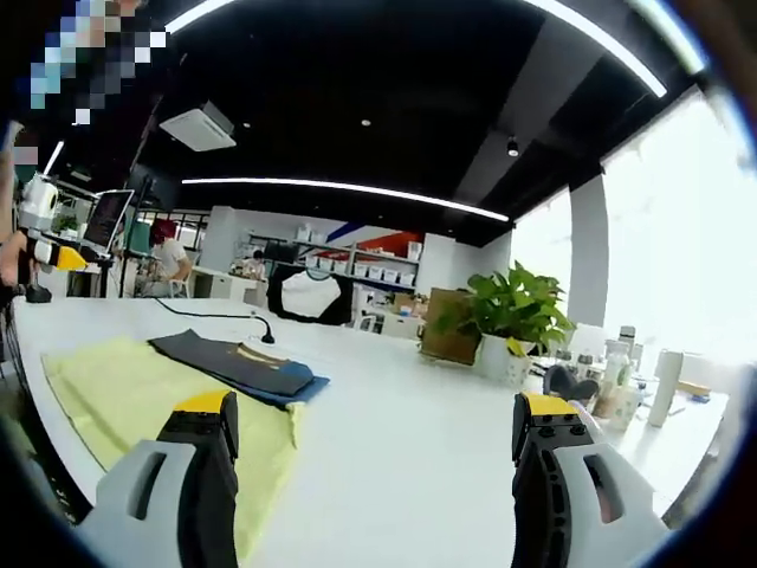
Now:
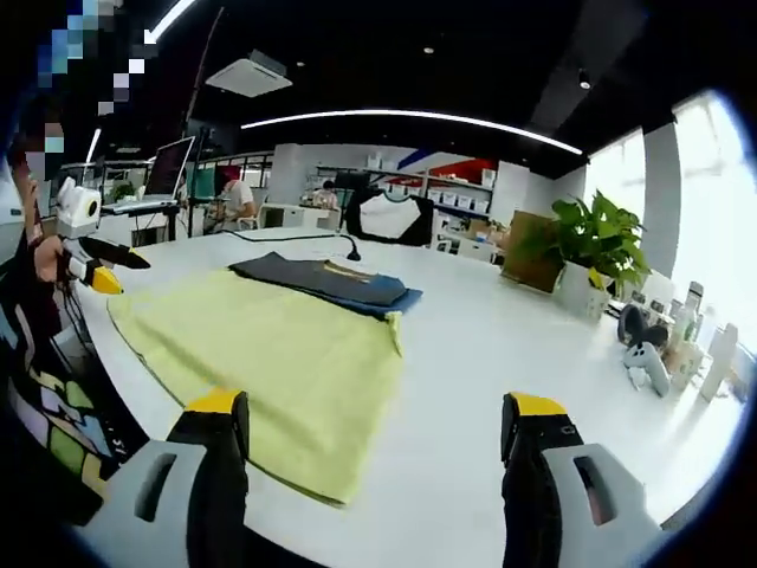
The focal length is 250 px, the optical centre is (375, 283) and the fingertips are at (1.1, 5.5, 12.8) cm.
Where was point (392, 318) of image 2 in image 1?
[292, 409]
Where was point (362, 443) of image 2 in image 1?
[253, 526]
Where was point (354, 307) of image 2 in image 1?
[258, 396]
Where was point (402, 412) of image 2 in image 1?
[293, 500]
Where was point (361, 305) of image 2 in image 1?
[265, 395]
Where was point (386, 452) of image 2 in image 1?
[275, 535]
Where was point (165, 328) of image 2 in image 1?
[90, 396]
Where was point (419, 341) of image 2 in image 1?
[318, 431]
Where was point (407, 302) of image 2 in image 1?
[312, 391]
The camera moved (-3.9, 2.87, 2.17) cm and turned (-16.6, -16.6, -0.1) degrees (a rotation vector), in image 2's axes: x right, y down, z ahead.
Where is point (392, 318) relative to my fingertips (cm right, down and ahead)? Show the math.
In image 1: (292, 409)
Lens distortion: too large to triangulate
Depth by eye ≈ 31.8 cm
Right of the camera ≈ 2.1 cm
Down from the camera ≈ 4.6 cm
Offset = (right, down, depth) - fingertips = (2.1, 4.6, 31.8) - (1.1, 5.5, 12.8) = (1.0, -0.9, 19.0) cm
Between the fingers? no
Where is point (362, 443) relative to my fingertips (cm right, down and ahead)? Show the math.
In image 1: (253, 526)
Lens distortion: too large to triangulate
Depth by eye ≈ 13.7 cm
Right of the camera ≈ -0.9 cm
Down from the camera ≈ 10.3 cm
Offset = (right, down, depth) - fingertips = (-0.9, 10.3, 13.7) - (1.1, 5.5, 12.8) = (-2.0, 4.8, 0.9) cm
Between the fingers? no
